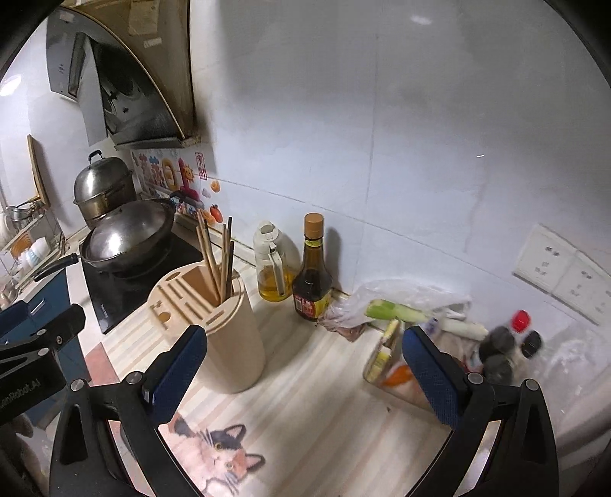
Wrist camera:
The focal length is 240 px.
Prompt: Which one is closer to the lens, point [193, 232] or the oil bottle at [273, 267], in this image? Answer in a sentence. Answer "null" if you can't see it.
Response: From the camera's viewpoint, the closer of point [193, 232] and the oil bottle at [273, 267] is the oil bottle at [273, 267].

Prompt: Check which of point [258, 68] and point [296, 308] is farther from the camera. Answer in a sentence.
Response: Out of point [258, 68] and point [296, 308], the one further from the camera is point [296, 308].

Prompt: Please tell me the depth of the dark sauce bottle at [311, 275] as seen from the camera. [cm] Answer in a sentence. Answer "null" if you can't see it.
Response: The range from the camera to the dark sauce bottle at [311, 275] is 44.3 cm.

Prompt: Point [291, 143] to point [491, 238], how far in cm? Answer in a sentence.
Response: Point [491, 238] lies at a distance from point [291, 143] of about 35.8 cm.

